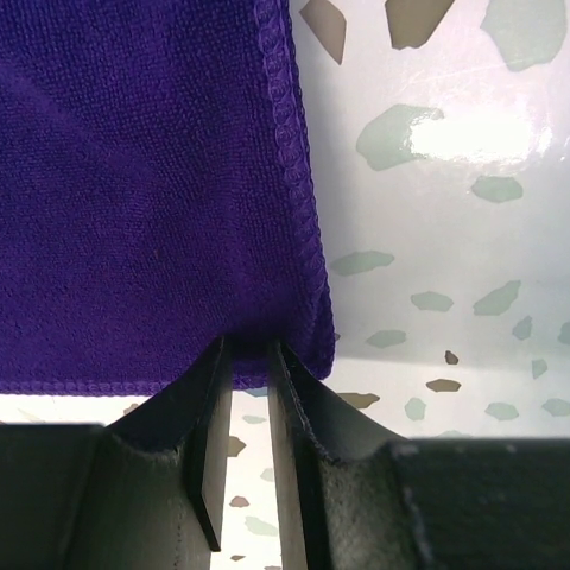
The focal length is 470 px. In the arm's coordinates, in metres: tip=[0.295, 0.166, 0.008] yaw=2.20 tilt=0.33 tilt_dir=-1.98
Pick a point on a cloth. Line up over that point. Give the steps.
Cloth: at (89, 201)
Going straight down, the gripper lands at: (250, 342)
Offset right in the image ≈ -0.048 m
Offset up in the image ≈ 0.044 m
Image right, in the arm's axes = (cos(yaw), sin(yaw)) = (cos(2.20), sin(2.20)) = (-0.589, 0.808)
Image up, in the arm's axes = (-sin(yaw), cos(yaw)) = (-0.808, -0.589)
Move = offset right × image right + offset up × image up = -0.048 × (-0.589, 0.808) + 0.044 × (-0.808, -0.589) = (-0.007, -0.065) m
New position = tip + move = (0.295, 0.166) + (-0.007, -0.065) = (0.288, 0.101) m
Length of the move = √((-0.007)² + (-0.065)²) = 0.065 m
Lined up to begin with (within 0.02 m)? 0.065 ≥ 0.02, so no
